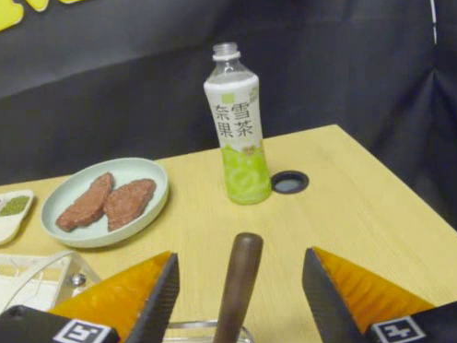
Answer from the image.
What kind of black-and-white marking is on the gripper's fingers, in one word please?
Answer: Marker
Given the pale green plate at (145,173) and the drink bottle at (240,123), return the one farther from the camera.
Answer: The pale green plate lies farther out.
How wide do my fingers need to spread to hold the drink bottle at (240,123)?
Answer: My estimate is 4.9 centimeters.
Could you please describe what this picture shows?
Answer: A gripper with orange and black fingers faces a light wooden table holding a bottle, a plate with two brown pieces of meat, and a few other items, with a dark backdrop behind.
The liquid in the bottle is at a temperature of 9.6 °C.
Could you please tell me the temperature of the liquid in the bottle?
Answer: 9.6 °C
